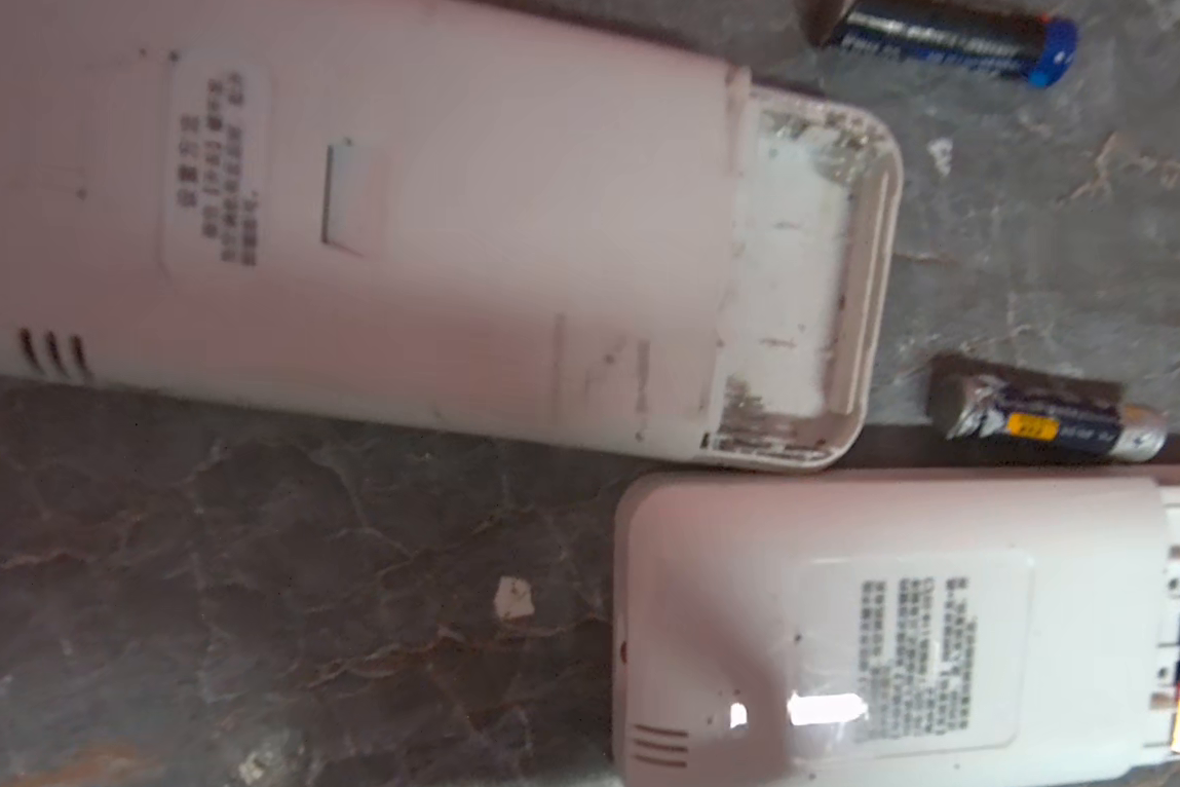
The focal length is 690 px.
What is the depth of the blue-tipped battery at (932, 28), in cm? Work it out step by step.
Real size ≈ 4.3 cm
Endpoints: (819, 8), (1072, 54)
Apparent size = sqrt((1072 - 819)^2 + (54 - 8)^2) = 257 px
Depth = focal length * real size / apparent size = 690 * 4.3 / 257 = 11.5 cm
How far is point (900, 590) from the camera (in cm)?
11.2
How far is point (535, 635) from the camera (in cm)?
12.0
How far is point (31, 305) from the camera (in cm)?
8.6
